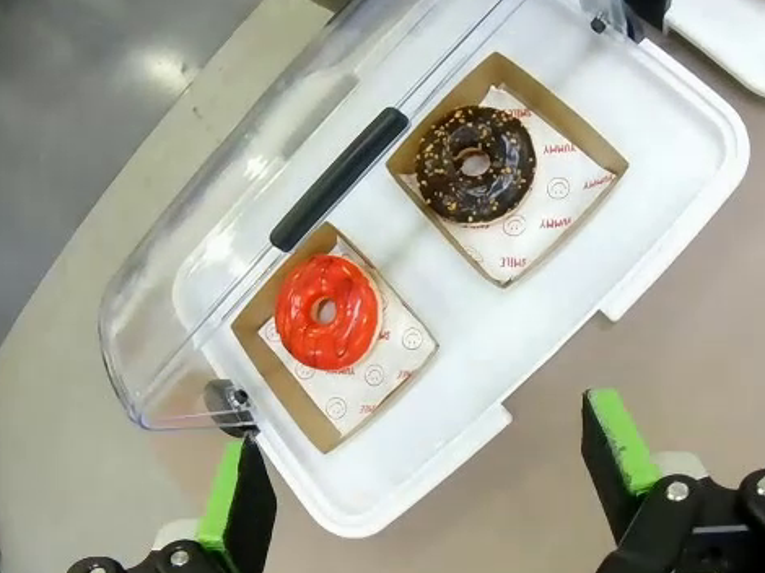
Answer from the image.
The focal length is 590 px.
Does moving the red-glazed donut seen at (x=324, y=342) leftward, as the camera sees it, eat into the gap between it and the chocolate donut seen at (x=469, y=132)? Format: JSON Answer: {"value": "no"}
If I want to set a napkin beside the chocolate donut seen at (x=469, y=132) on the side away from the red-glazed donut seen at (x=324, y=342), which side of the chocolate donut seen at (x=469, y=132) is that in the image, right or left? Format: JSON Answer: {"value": "right"}
